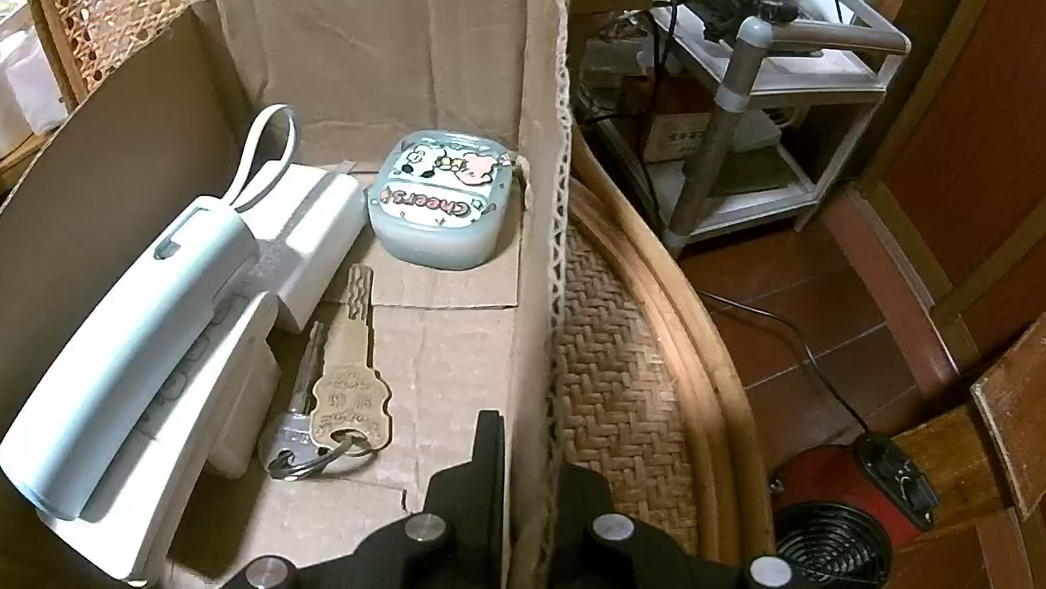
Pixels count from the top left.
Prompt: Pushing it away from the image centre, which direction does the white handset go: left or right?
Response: Left.

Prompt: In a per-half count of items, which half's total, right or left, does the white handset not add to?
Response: Right.

